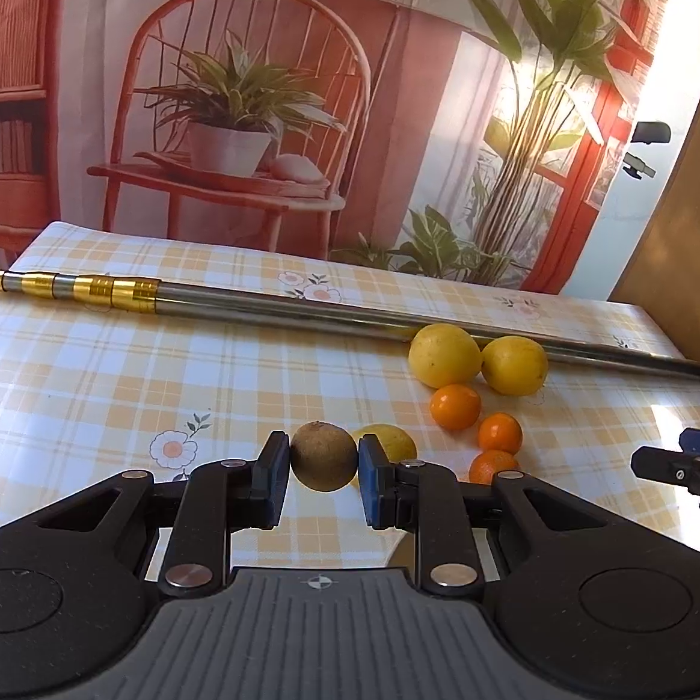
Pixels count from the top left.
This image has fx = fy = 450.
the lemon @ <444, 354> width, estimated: 6 centimeters
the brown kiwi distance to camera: 14 centimeters
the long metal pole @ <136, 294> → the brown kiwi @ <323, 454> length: 28 centimeters
